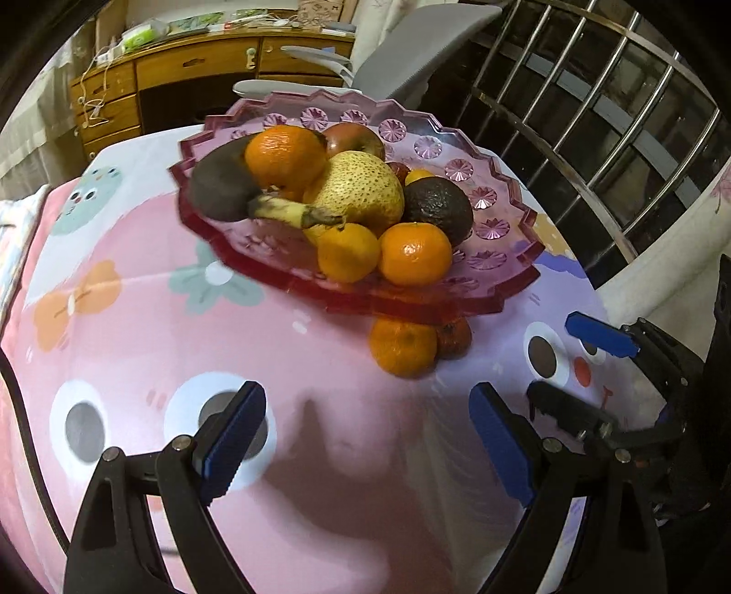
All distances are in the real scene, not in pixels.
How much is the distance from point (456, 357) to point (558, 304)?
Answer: 169 millimeters
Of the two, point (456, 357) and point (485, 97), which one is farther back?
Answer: point (485, 97)
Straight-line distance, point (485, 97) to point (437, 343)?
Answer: 756 millimeters
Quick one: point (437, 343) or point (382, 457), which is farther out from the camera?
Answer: point (437, 343)
